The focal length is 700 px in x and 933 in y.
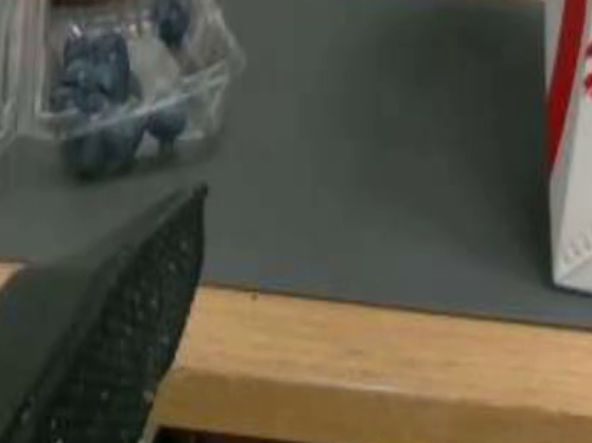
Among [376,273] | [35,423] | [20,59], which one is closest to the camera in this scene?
[35,423]

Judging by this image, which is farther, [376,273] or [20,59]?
[20,59]

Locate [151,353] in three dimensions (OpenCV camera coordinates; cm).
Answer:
(-2.0, 1.4, 10.5)

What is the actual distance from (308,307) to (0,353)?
19.9 centimetres

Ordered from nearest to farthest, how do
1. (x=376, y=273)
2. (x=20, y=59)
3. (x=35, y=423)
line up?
(x=35, y=423)
(x=376, y=273)
(x=20, y=59)

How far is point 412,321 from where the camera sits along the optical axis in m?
0.268

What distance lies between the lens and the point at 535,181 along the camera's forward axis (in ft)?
1.133

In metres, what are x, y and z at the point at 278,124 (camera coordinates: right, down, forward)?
(-0.008, -0.041, 0.405)

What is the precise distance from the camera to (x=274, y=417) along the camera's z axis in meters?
0.255

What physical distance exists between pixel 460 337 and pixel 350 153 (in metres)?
0.138

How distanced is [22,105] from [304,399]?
0.655 feet

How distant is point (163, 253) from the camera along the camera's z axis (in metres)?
0.108

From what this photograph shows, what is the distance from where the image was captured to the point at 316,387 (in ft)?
0.810

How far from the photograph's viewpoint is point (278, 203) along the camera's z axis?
1.120 feet

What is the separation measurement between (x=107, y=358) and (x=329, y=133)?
31.3 cm

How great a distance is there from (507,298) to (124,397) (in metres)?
0.205

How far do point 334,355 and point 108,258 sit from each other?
0.546ft

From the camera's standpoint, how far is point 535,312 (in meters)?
0.264

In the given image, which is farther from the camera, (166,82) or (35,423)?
(166,82)

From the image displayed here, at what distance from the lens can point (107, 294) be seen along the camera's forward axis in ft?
0.302

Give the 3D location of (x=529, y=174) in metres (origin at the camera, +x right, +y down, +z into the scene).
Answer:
(0.122, -0.018, 0.351)

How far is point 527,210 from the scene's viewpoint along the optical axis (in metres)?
0.323

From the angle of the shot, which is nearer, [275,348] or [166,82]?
[275,348]
